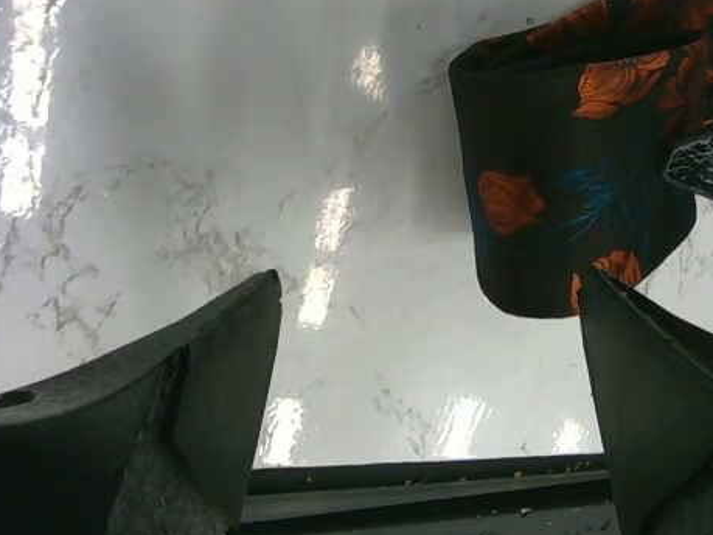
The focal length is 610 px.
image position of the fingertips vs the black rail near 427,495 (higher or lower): higher
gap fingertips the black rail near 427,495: 0.142 m
